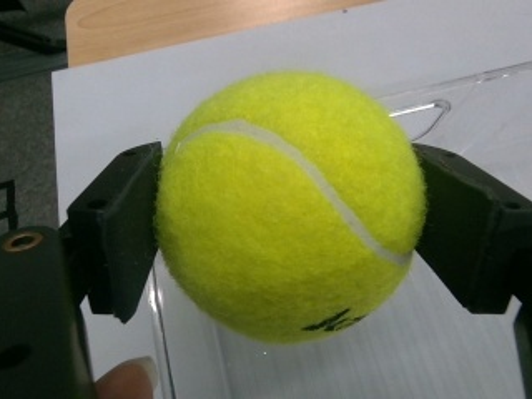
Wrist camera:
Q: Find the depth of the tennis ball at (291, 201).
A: 3.0 inches
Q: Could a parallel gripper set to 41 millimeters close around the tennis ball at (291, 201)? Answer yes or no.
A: No
